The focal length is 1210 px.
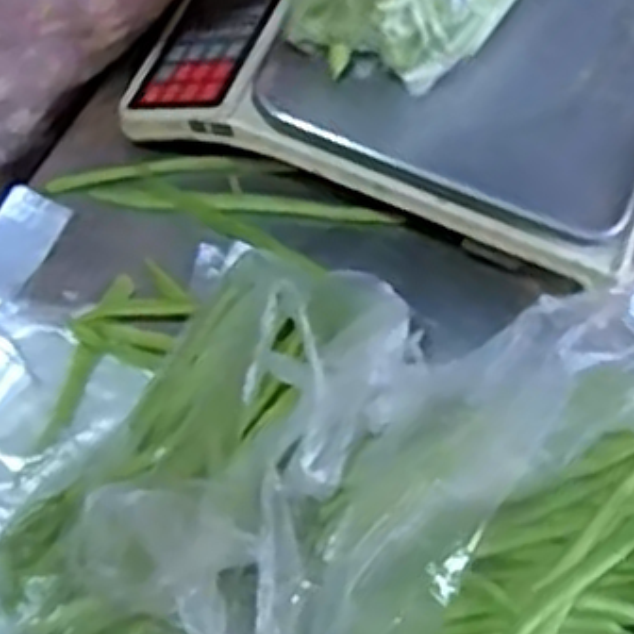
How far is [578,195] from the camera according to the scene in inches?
28.08

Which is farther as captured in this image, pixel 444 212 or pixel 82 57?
pixel 82 57

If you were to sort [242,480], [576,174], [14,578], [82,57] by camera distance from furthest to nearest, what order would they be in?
[82,57] > [576,174] > [14,578] > [242,480]

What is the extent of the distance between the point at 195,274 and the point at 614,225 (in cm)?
25.1

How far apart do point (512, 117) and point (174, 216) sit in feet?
0.737

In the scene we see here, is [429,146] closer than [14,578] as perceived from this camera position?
No

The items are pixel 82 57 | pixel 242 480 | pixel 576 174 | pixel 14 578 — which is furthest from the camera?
pixel 82 57

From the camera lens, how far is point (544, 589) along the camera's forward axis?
56.0 cm

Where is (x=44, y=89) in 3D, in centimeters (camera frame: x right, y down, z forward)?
(-18.1, -15.0, 79.9)

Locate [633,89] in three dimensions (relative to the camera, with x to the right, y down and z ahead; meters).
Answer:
(0.185, -0.133, 0.748)

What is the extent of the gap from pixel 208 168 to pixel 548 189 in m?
0.225

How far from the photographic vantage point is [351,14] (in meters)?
0.680

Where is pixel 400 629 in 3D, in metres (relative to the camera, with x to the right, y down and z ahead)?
(0.033, 0.123, 0.475)

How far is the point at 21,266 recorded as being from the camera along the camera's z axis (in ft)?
2.516

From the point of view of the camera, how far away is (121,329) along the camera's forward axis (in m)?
0.732

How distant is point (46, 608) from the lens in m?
0.619

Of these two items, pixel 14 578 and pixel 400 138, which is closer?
pixel 14 578

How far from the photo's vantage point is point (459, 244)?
2.567 feet

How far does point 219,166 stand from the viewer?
81.2 centimetres

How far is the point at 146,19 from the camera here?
2.667ft

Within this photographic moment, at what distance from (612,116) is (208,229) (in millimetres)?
259

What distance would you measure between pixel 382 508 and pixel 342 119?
30.7cm

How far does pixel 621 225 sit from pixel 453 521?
0.932ft
